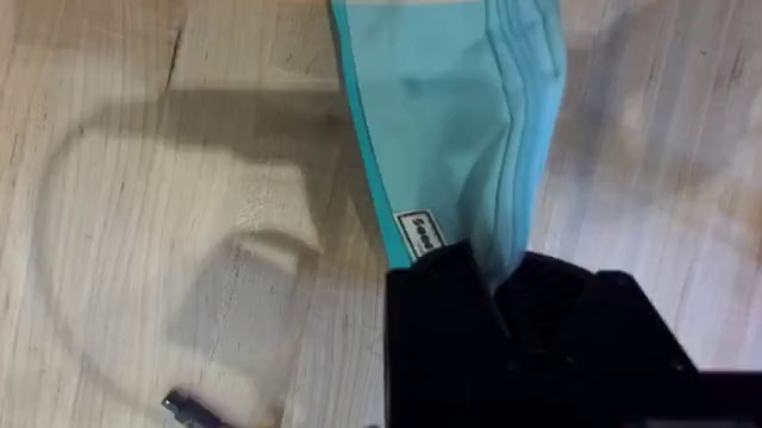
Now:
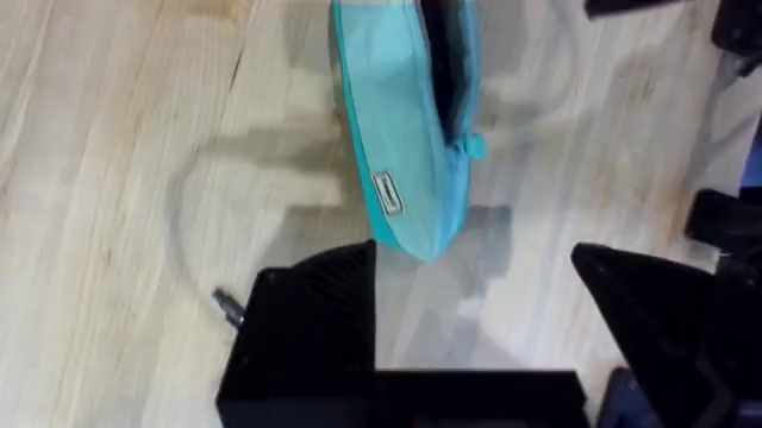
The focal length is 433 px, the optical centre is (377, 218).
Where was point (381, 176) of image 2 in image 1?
[414, 217]
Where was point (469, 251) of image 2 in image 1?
hidden
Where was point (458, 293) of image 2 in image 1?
hidden
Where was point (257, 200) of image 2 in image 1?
[222, 256]
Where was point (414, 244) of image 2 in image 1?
hidden
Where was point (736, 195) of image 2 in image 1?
out of view
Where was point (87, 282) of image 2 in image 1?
out of view
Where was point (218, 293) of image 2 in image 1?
[173, 396]
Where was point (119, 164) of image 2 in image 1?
out of view
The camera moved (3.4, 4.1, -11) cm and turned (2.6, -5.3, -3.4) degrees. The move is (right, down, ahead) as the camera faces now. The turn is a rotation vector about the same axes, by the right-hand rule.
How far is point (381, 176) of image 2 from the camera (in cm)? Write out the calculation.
Match in image 1: (414, 217)
Lens distortion: small
With the camera's turn undone = (414, 217) rotated by (-2.6, 5.3, 3.4) degrees = (454, 240)
Parallax in x = 454 - 381 = 73 px
Pixels from centre = 454 - 377 = 77 px
Depth = (focal length · move right - pixels from centre · move ahead) / parallax = (433 · 3.4 - 77 · (-11)) / 73 = (1472.2 - (-847)) / 73 = 2319.2 / 73 = 31.8 cm
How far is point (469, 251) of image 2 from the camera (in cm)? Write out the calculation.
Match in image 1: hidden, so can't triangulate
Depth ≈ 36.9 cm
